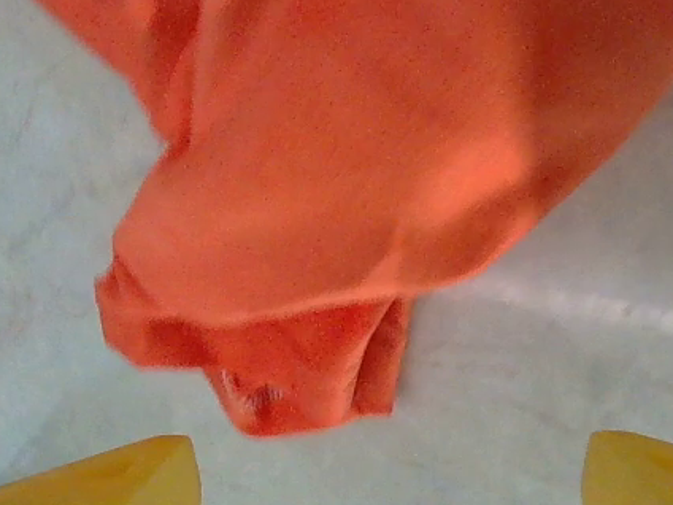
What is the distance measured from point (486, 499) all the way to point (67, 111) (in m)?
0.164

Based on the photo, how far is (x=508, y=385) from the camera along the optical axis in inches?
5.61

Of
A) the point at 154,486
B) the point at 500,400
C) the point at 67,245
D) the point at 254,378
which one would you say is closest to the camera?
the point at 154,486

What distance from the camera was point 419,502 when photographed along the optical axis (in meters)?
0.175

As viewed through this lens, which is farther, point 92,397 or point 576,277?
point 92,397

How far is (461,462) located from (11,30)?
0.593 feet

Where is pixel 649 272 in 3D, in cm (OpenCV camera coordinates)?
(5.9, 0.4, 11.4)

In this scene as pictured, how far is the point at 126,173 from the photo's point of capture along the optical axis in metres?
0.188

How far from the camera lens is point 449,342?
0.482 feet

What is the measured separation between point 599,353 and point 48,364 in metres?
0.225

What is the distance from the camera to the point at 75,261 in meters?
0.224

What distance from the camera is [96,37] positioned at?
162 millimetres

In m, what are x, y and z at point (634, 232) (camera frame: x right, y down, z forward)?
(0.056, -0.004, 0.113)

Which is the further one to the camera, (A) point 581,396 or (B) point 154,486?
(A) point 581,396

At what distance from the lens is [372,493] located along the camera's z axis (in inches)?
7.29

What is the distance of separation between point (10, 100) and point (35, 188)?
0.098ft

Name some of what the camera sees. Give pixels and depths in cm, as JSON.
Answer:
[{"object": "shirt", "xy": [276, 356], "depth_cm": 16.3}]

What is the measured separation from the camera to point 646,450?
0.080m
